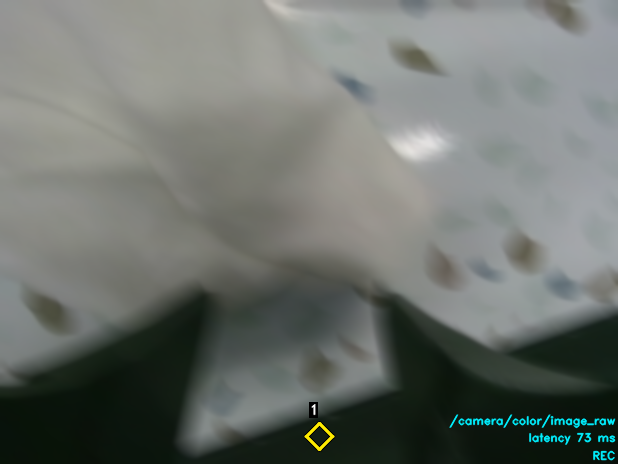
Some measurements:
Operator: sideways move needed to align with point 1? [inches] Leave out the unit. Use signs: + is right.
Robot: 0.4
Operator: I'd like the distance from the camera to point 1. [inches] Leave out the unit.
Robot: 7.3
